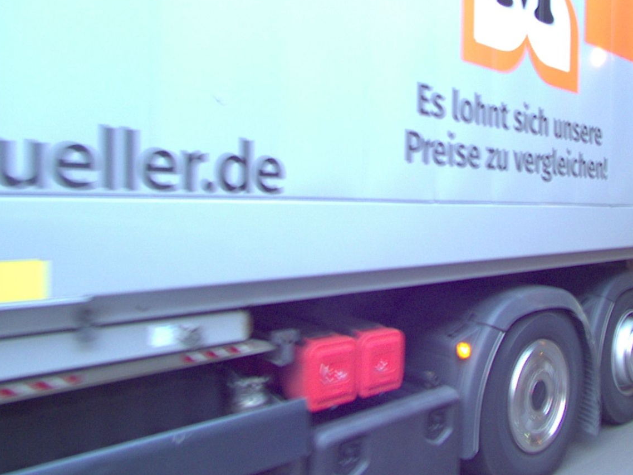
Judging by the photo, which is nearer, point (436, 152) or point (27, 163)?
point (27, 163)

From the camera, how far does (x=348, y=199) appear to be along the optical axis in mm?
1901

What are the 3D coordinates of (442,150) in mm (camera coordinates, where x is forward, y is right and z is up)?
(2279, 535, 355)

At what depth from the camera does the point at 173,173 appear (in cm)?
144

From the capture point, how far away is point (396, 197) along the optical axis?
85.8 inches

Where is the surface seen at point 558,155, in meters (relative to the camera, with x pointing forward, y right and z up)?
(2.71, 1.23, 0.40)

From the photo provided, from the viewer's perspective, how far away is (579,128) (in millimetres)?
2807

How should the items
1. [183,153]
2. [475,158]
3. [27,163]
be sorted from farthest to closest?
[475,158] > [183,153] > [27,163]

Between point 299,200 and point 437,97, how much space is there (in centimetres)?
91

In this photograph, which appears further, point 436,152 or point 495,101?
point 495,101

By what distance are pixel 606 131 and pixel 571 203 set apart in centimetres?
57

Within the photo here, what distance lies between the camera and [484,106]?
91.3 inches

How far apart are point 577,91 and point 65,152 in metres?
2.68

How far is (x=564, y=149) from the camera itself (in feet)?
9.65

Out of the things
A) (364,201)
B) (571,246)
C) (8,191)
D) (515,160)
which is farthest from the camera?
(571,246)

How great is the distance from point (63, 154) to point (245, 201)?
0.51 m

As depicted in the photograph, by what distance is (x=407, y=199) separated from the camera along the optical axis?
2190mm

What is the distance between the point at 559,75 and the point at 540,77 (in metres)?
0.18

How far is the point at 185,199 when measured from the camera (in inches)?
61.1

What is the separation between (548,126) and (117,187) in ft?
6.67

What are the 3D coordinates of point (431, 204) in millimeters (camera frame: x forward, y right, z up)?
(2285, 486, 133)

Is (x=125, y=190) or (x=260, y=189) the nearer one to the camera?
(x=125, y=190)

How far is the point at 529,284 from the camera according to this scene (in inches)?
167
